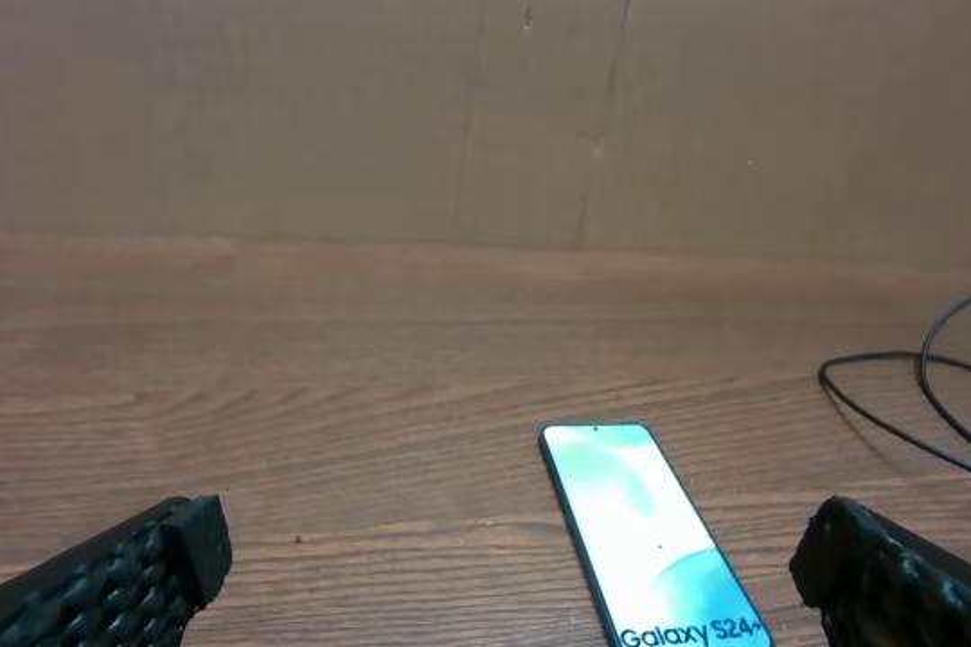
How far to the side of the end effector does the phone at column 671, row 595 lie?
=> 3.4 in to the right
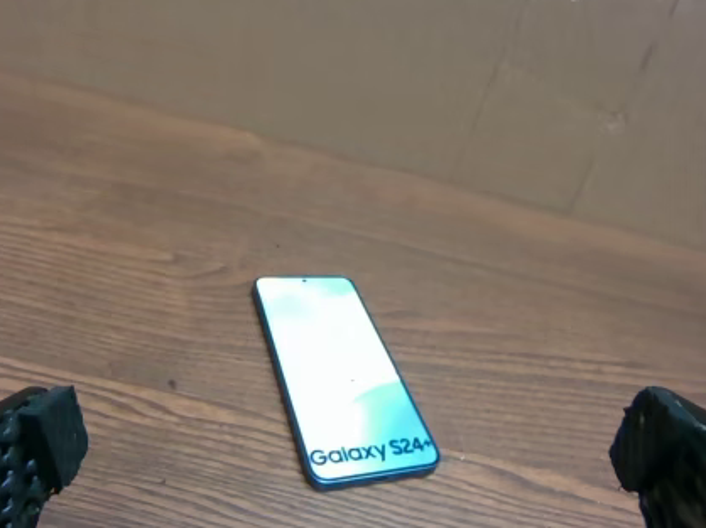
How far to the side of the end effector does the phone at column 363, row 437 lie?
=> 0.7 in to the right
